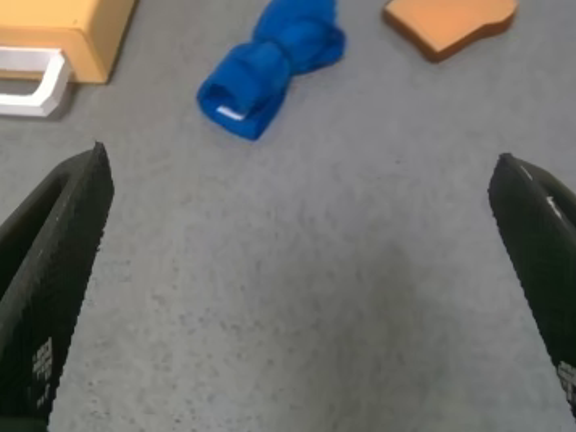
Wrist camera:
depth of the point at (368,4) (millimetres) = 550
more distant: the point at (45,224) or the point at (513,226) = point at (513,226)
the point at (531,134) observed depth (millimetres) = 473
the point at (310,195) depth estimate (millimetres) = 449
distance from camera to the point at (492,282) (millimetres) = 413
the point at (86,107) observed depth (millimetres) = 495
